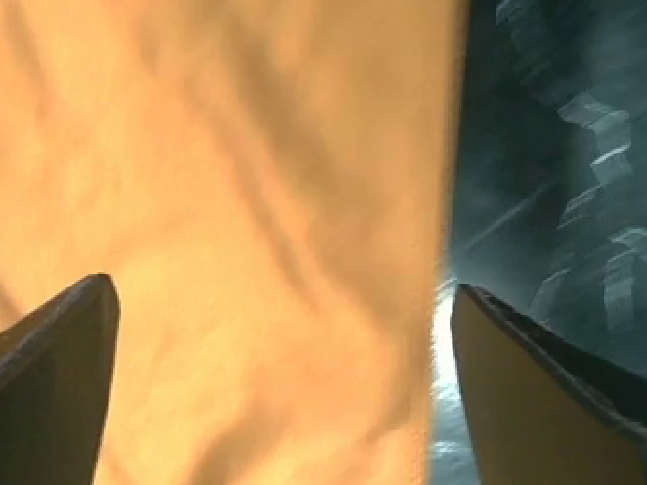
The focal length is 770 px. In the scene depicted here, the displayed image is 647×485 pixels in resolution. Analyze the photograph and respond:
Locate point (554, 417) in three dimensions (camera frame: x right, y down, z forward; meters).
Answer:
(0.027, 0.020, 0.092)

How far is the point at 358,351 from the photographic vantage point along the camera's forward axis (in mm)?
251

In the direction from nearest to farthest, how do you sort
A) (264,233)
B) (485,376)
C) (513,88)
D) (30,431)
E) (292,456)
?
1. (30,431)
2. (485,376)
3. (513,88)
4. (264,233)
5. (292,456)

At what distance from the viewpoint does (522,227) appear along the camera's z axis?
23.1cm

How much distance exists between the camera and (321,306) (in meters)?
0.247

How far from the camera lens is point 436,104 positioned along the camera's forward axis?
0.222 metres

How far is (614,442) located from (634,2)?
0.542ft

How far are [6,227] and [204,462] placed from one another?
0.106 m

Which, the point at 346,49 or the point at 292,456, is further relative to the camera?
the point at 292,456

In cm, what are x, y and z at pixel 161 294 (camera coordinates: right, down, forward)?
(-5.4, 1.7, 25.2)

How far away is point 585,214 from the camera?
228 millimetres

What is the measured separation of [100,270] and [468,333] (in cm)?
15.0

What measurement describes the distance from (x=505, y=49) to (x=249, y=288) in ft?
0.350

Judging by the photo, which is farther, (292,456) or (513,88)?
(292,456)

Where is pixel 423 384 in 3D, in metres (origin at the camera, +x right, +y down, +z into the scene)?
(0.032, 0.045, 0.252)

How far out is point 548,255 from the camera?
23.3cm

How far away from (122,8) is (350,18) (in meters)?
0.068

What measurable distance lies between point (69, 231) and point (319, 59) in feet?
0.328

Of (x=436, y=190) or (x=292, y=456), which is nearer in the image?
(x=436, y=190)

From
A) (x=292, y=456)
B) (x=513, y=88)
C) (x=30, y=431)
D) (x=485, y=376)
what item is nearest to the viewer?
(x=30, y=431)

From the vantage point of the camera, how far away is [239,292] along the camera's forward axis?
9.78 inches

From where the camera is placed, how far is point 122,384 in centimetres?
26.5

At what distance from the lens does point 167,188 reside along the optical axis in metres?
0.239
